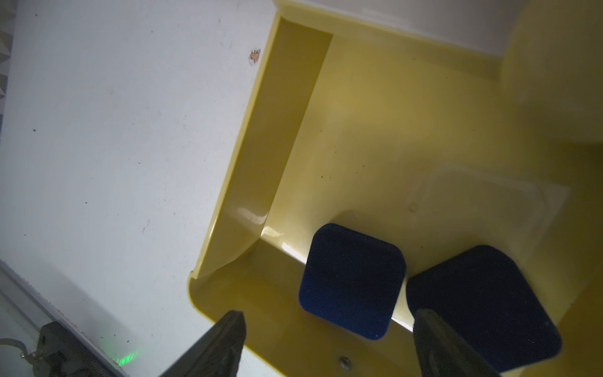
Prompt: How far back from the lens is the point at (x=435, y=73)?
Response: Maybe 0.131 m.

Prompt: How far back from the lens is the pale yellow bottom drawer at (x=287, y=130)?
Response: Maybe 0.143 m.

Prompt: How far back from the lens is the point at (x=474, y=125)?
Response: Maybe 0.127 m.

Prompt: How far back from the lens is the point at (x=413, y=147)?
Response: Maybe 0.138 m.

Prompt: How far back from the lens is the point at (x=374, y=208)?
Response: Maybe 0.147 m.

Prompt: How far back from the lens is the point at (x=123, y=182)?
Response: Maybe 0.216 m.

